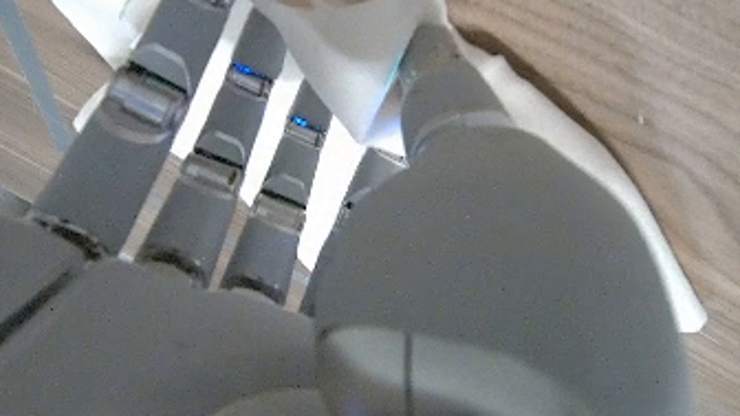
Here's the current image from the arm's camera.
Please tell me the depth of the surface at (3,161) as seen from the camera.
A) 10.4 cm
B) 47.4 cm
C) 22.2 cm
B) 47.4 cm

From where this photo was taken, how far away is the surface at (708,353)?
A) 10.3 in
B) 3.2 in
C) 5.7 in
A) 10.3 in

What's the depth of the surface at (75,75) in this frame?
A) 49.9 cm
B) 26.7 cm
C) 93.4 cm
B) 26.7 cm

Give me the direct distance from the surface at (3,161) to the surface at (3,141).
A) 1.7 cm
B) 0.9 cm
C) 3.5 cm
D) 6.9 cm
D) 6.9 cm

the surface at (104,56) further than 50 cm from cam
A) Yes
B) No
B) No

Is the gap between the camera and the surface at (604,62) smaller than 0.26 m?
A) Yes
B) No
A) Yes

